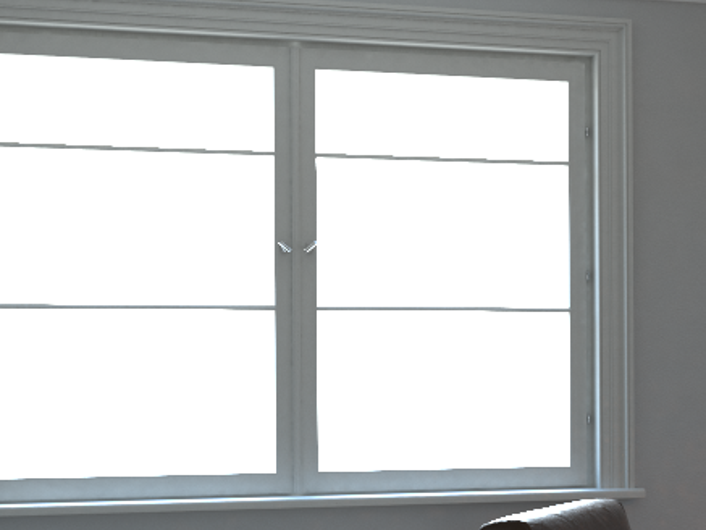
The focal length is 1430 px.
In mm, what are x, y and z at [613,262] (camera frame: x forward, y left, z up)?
(5410, -989, 10)

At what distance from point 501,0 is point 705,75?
0.86 meters

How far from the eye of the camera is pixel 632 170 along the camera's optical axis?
5.43 meters

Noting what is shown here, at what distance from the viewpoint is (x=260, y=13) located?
17.2 ft

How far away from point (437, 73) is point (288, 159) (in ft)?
2.13

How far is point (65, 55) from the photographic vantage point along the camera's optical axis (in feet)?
16.9

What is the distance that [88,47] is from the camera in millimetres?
5170

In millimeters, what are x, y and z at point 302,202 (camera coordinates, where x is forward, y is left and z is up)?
(5265, 178, 223)

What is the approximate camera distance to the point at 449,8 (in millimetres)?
5344

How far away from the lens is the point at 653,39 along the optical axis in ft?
18.1

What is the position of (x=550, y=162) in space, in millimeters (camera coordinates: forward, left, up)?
(5451, -750, 389)

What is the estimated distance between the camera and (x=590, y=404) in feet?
17.8

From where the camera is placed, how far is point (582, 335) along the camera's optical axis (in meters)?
5.42

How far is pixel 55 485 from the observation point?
503 cm
